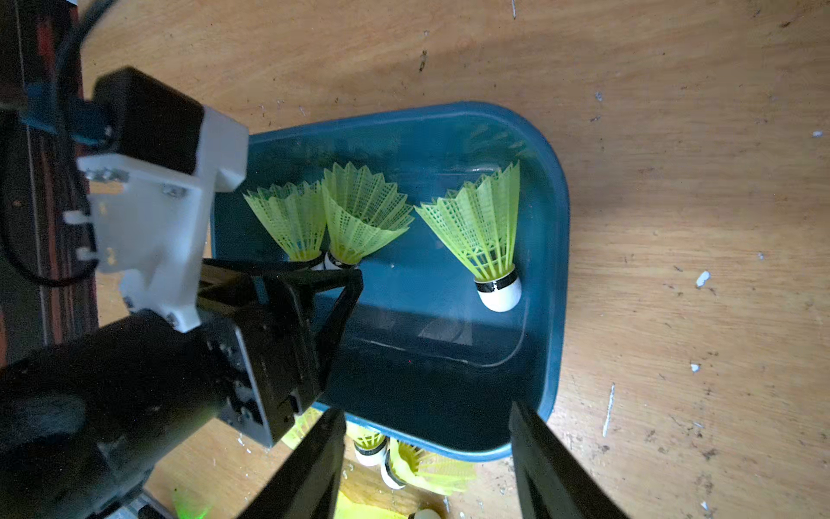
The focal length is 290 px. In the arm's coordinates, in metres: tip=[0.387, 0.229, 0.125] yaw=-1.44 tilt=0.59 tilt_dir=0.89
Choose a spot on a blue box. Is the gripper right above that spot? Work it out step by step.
Blue box: pixel (559, 224)
Spot straight below the gripper: (488, 330)
Offset right in the image ~ 0.041 m
Offset up in the image ~ 0.062 m
Image right, in the arm's axes = (cos(yaw), sin(yaw)) = (cos(-1.44), sin(-1.44)) = (0.130, -0.991)
Image up, in the arm's axes = (-sin(yaw), cos(yaw)) = (0.991, 0.130)
Move = offset right * image right + offset up * image up = 0.041 * (0.130, -0.991) + 0.062 * (0.991, 0.130) = (0.067, -0.033) m
Target = tip + move = (0.387, 0.229) + (0.067, -0.033) = (0.454, 0.196) m
Length of the move = sqrt(0.067**2 + (-0.033)**2) = 0.075 m
Lined up (within 0.02 m)? 0.075 >= 0.02, so no
